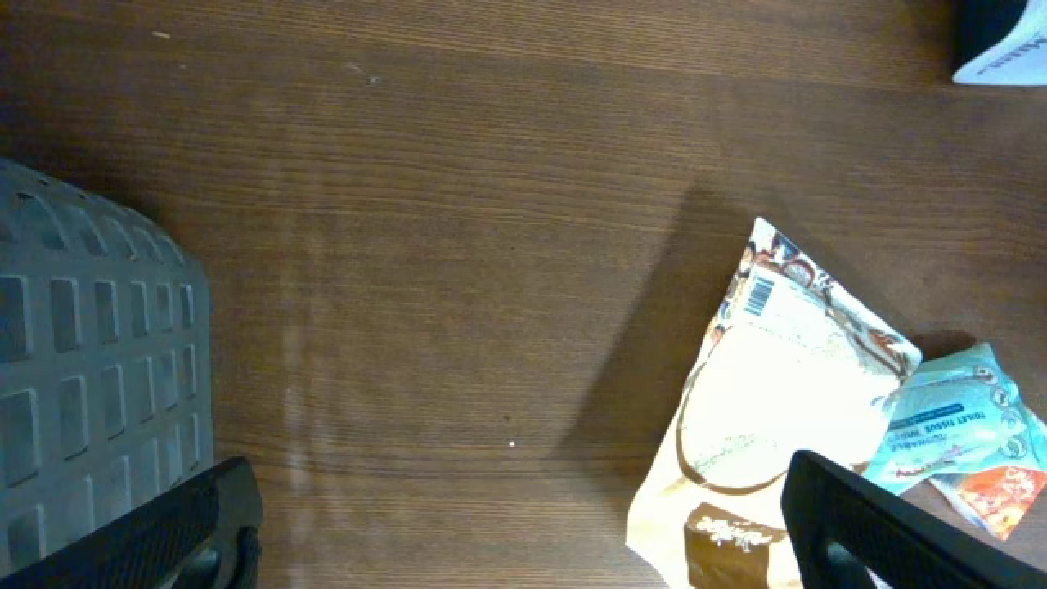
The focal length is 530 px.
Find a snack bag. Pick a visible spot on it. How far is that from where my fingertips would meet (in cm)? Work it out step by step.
Where the fingertips would meet: at (520, 483), depth ≈ 9.5 cm
Snack bag: at (805, 362), depth ≈ 31.5 cm
Forward = object depth − fingertip depth = 31.5 − 9.5 = 22.0 cm
Right of the fingertips ≈ 16.8 cm
Down from the fingertips ≈ 0.6 cm
Total distance = √(forward² + right² + down²) = √(22.0² + 16.8² + 0.6²) = 27.7 cm
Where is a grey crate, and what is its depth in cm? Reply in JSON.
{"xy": [103, 287], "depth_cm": 21.4}
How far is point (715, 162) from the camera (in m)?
0.344
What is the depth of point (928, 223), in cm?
35.6
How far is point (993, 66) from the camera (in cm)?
33.2
